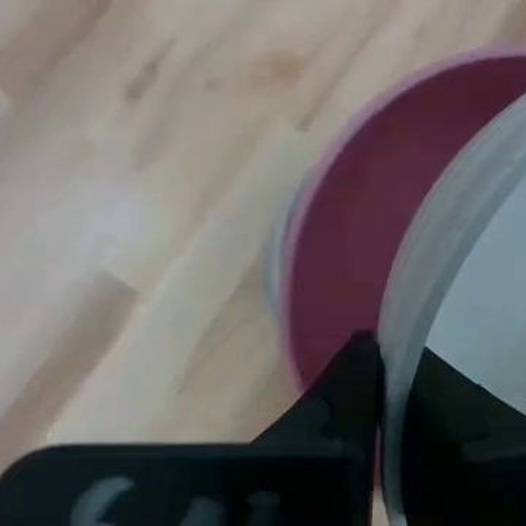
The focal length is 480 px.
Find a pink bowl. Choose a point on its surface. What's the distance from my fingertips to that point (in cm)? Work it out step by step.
Where the fingertips would meet: at (376, 350), depth ~ 11.0 cm
Pink bowl: at (374, 176), depth ~ 21.5 cm
Ahead = object depth - fingertip depth = 21.5 - 11.0 = 10.5 cm
Right of the fingertips ~ 0.9 cm
Down from the fingertips ~ -6.1 cm
Distance = sqrt(ahead**2 + right**2 + down**2) = sqrt(10.5**2 + 0.9**2 + (-6.1)**2) = 12.2 cm
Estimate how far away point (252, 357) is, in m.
0.32
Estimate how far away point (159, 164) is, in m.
0.30
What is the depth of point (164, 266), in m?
0.30
